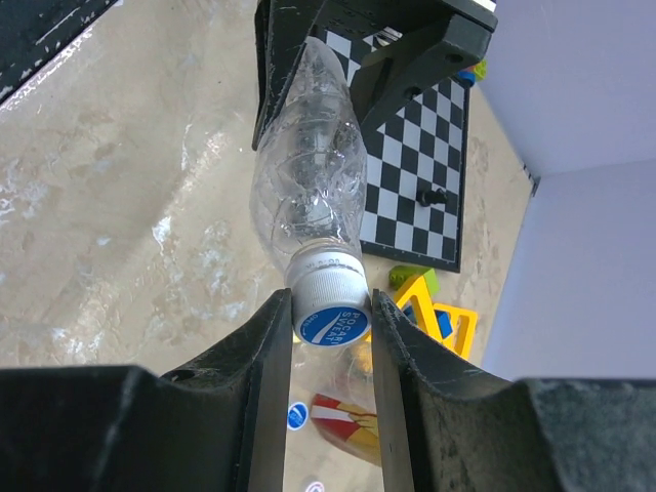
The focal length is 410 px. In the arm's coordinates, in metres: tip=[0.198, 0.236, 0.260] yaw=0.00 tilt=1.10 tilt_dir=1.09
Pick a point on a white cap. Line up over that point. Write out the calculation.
White cap: at (331, 302)
Going straight down, the gripper lands at: (332, 300)
Offset right in the image ≈ -0.008 m
Offset up in the image ≈ 0.000 m
Image right, in the arm's axes = (cos(yaw), sin(yaw)) = (cos(0.00), sin(0.00)) = (1.000, 0.000)
Image up, in the arm's axes = (-sin(yaw), cos(yaw)) = (0.000, 1.000)
Move = offset right × image right + offset up × image up = -0.008 × (1.000, 0.000) + 0.000 × (0.000, 1.000) = (-0.008, 0.000) m
Goal = tip + move = (0.198, 0.236) + (-0.008, 0.000) = (0.190, 0.236) m
Distance to move = √((-0.008)² + 0.000²) = 0.008 m
Lined up already (within 0.02 m)? 0.008 < 0.02, so yes
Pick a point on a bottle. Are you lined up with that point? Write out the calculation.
Bottle: at (311, 171)
Going straight down, the gripper lands at: (332, 300)
Offset right in the image ≈ 0.010 m, after correcting for the viewing angle (in raw pixels, the point is left of the landing spot)
Offset up in the image ≈ 0.054 m
Image right, in the arm's axes = (cos(yaw), sin(yaw)) = (cos(0.00), sin(0.00)) = (1.000, 0.000)
Image up, in the arm's axes = (-sin(yaw), cos(yaw)) = (0.000, 1.000)
Move = offset right × image right + offset up × image up = 0.010 × (1.000, 0.000) + 0.054 × (0.000, 1.000) = (0.010, 0.054) m
Goal = tip + move = (0.198, 0.236) + (0.010, 0.054) = (0.208, 0.290) m
Distance to move = √(0.010² + 0.054²) = 0.055 m
Lined up (within 0.02 m)? 0.055 ≥ 0.02, so no
